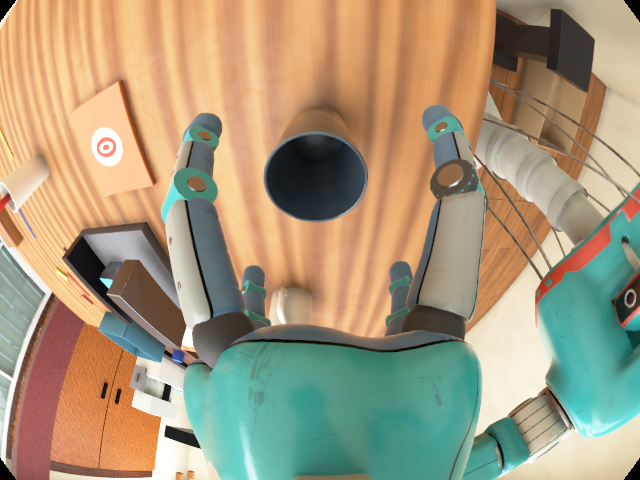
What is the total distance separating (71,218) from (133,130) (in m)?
0.35

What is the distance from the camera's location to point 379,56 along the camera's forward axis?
0.18 metres

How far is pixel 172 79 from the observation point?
18.2cm

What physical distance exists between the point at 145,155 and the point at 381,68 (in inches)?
12.31

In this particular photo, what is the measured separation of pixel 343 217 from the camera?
328 mm

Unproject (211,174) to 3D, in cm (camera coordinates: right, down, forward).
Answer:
(-3.6, -2.2, 6.9)

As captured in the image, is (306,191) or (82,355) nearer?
(306,191)

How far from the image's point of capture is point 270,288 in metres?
0.45

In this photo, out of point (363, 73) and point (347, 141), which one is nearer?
point (347, 141)

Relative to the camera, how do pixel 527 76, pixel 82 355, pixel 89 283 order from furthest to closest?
pixel 82 355 > pixel 527 76 > pixel 89 283

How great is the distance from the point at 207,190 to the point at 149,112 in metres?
0.27

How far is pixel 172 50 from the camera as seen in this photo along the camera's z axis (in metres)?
0.16

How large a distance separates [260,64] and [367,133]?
0.461 ft

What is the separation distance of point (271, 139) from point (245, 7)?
0.517ft

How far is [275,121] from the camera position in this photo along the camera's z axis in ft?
0.76

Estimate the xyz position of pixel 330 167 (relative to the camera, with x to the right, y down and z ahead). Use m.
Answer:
(0.011, -0.076, 0.236)

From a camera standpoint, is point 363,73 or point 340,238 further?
point 340,238

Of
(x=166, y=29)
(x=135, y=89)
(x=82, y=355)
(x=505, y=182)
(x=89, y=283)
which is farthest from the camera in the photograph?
(x=82, y=355)

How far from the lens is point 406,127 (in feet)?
0.77

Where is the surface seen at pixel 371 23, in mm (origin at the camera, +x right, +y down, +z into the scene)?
(50, -212, 155)

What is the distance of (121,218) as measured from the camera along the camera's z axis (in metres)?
0.32

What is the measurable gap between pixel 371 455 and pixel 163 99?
0.33 meters

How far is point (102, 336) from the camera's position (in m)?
1.57
